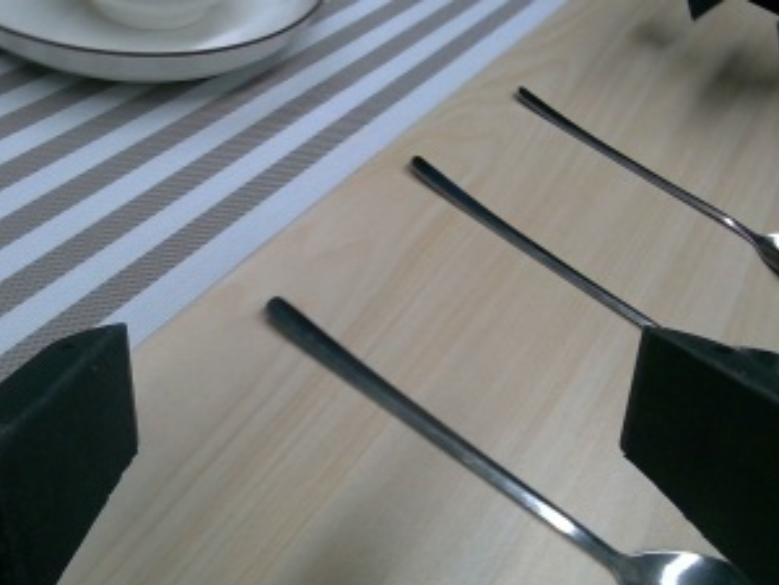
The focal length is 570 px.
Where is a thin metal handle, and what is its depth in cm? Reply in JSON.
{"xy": [289, 321], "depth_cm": 19.2}
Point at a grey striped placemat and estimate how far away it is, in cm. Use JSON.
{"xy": [22, 201], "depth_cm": 20.1}
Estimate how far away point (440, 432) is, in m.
0.180
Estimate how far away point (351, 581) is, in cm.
15.0
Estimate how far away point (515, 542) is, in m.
0.164
